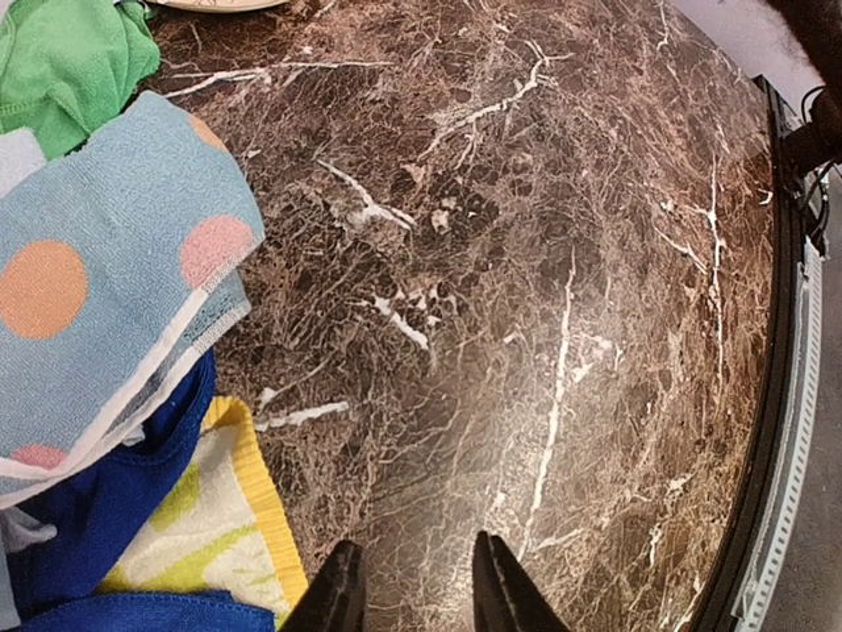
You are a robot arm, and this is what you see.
Relative to the jaws, the side-to-side position of the towel at (x=217, y=533) is 9.4 cm to the left.
From the look of it, the towel at (x=217, y=533) is 18.4 cm from the camera.
